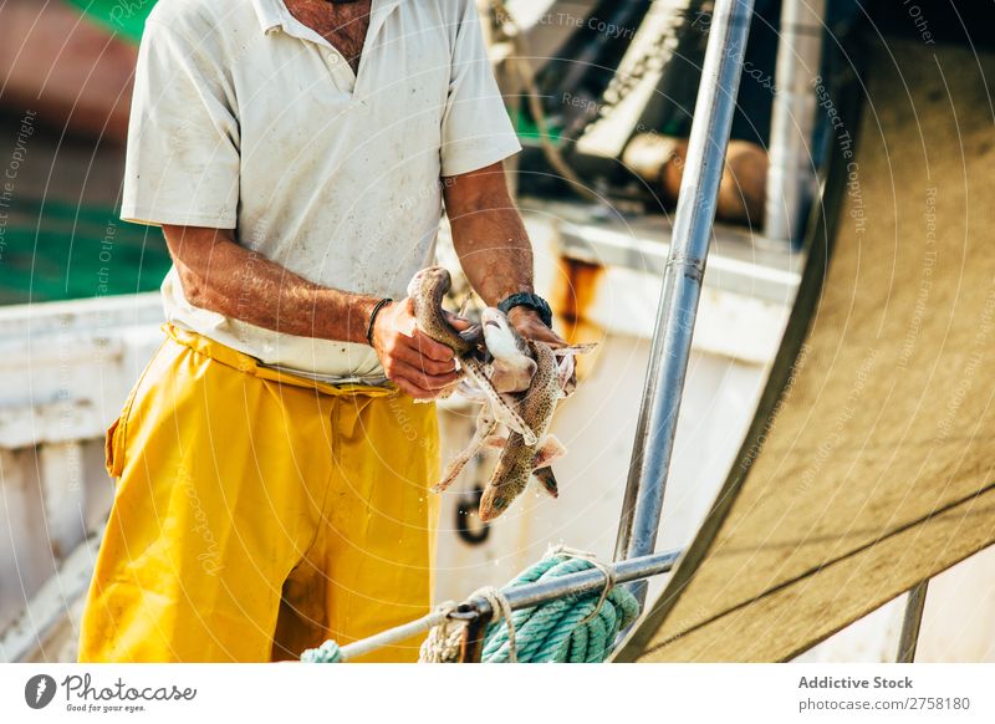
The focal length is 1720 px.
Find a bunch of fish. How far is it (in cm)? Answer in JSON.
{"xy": [500, 393], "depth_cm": 219.2}
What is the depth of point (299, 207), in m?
2.431
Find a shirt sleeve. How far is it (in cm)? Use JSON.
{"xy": [180, 136], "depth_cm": 232.0}
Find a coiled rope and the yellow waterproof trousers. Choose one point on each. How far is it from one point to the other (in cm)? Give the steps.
Coiled rope: at (520, 628), depth ≈ 218.6 cm
Yellow waterproof trousers: at (259, 513), depth ≈ 248.0 cm
Offset across the image ≈ 39.2 cm
Depth offset = 248.0 − 218.6 = 29.4 cm
Total distance = √(offset across the image² + depth offset²) = √(39.2² + 29.4²) = 49.0 cm
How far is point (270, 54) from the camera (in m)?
2.357
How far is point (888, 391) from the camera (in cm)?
197.0
